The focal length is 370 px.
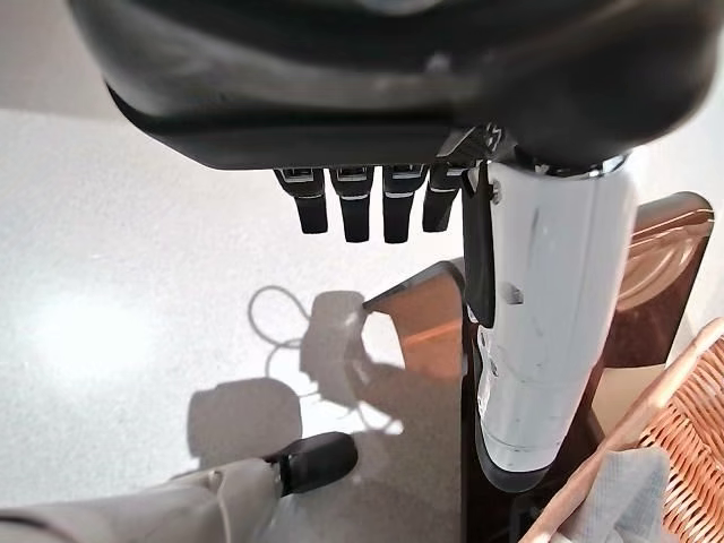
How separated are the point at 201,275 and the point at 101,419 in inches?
8.94

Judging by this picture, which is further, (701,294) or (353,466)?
(701,294)

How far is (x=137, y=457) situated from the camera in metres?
0.479

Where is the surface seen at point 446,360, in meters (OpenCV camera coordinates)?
(0.117, 0.150, 0.586)

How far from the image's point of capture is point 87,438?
0.480m

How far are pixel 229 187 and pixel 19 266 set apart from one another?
0.321 metres

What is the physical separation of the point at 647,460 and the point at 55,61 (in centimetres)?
101.1

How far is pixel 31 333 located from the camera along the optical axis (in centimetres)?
51.5

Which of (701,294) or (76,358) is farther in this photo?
(701,294)

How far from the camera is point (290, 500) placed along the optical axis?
1.593ft

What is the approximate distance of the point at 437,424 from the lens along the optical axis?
0.548 meters

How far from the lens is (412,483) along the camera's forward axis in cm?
51.4

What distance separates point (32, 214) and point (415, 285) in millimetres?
627

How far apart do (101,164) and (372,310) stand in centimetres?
52.0

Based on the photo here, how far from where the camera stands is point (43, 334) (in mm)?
516

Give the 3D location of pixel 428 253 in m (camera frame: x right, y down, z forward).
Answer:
(0.098, -0.021, 0.648)

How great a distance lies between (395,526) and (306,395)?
0.686 ft

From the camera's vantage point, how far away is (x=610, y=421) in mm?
581

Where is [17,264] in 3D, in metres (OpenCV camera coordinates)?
(-0.528, -0.003, 0.546)

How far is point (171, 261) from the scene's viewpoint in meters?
0.574
